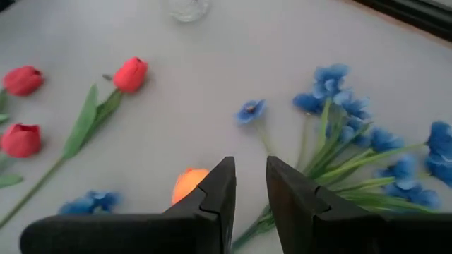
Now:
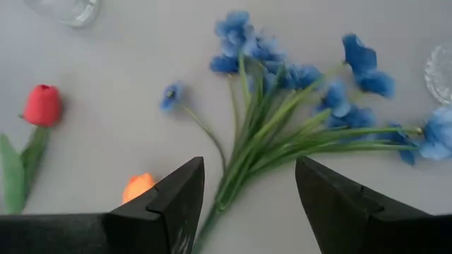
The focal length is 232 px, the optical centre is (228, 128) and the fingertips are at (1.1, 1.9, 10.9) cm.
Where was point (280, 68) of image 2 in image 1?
[363, 126]
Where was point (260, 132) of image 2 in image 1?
[325, 175]
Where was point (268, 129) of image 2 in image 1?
[332, 175]
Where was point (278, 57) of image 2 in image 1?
[363, 115]
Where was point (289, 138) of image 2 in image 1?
[347, 190]
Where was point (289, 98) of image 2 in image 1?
[362, 155]
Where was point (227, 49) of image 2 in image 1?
[318, 91]
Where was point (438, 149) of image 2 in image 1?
out of view
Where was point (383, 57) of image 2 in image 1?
out of view
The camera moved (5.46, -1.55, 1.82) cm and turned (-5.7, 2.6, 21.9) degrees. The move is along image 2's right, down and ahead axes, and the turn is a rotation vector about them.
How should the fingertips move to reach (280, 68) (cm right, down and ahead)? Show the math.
Same point in image 1: (363, 126)
Lens distortion: small
Corrected for the turn = (363, 126) rotated by (5.7, -2.6, -21.9) degrees = (337, 56)
Disparity in x = 337 − 280 = 57 px
Pixels from centre = 337 − 228 = 109 px
Depth = (focal length × move right − pixels from centre × move ahead) ÷ disparity = (232 × 5.46 − 109 × 1.82) ÷ 57 = (1266.72 − 198.38) ÷ 57 = 1068.34 ÷ 57 = 18.7 cm
Right of the camera = (x − centre x) × depth ÷ focal length = (280 − 228) × 18.7 ÷ 232 = 4.2 cm
Down from the camera = (y − centre y) × depth ÷ focal length = (68 − 128) × 18.7 ÷ 232 = -4.8 cm
From the fingertips = (right, down, depth) − fingertips = (4.2, -4.8, 18.7) − (1.1, 1.9, 10.9) = (3.1, -6.7, 7.8) cm
Between the fingers? no
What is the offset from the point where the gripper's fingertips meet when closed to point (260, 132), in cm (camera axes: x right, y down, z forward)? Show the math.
Same point in image 1: (325, 175)
Lens distortion: small
Corrected for the turn = (325, 175) rotated by (5.7, -2.6, -21.9) degrees = (318, 115)
Disparity in x = 318 − 260 = 58 px
Pixels from centre = 318 − 228 = 90 px
Depth = (focal length × move right − pixels from centre × move ahead) ÷ disparity = (232 × 5.46 − 90 × 1.82) ÷ 58 = (1266.72 − 163.8) ÷ 58 = 1102.92 ÷ 58 = 19.0 cm
Right of the camera = (x − centre x) × depth ÷ focal length = (260 − 228) × 19.0 ÷ 232 = 2.6 cm
Down from the camera = (y − centre y) × depth ÷ focal length = (132 − 128) × 19.0 ÷ 232 = 0.3 cm
From the fingertips = (right, down, depth) − fingertips = (2.6, 0.3, 19.0) − (1.1, 1.9, 10.9) = (1.5, -1.6, 8.1) cm
Between the fingers? no
